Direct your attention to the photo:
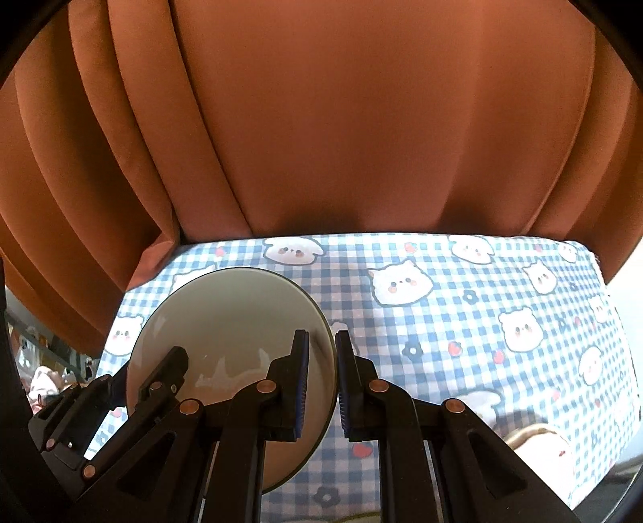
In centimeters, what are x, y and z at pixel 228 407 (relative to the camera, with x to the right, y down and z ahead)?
(-3.2, 4.5, 7.3)

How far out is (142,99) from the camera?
18.4 centimetres

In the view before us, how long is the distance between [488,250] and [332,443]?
0.433 meters

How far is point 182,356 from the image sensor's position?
13.4 centimetres

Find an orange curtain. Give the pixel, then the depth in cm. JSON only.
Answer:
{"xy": [362, 120], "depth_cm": 26.9}

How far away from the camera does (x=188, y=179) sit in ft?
0.994

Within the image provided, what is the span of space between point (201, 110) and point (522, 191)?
0.538 m

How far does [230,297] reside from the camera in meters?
0.139

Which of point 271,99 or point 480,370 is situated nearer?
point 271,99

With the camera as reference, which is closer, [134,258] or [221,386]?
[221,386]

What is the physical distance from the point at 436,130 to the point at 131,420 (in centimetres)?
41.4

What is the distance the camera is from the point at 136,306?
35.2 centimetres

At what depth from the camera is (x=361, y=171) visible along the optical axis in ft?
1.105

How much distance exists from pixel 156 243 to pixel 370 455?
0.455m

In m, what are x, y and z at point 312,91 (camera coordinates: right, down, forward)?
(-0.009, -0.219, 0.235)

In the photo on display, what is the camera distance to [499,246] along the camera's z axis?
15.84 inches

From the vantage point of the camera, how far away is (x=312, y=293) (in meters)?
0.362
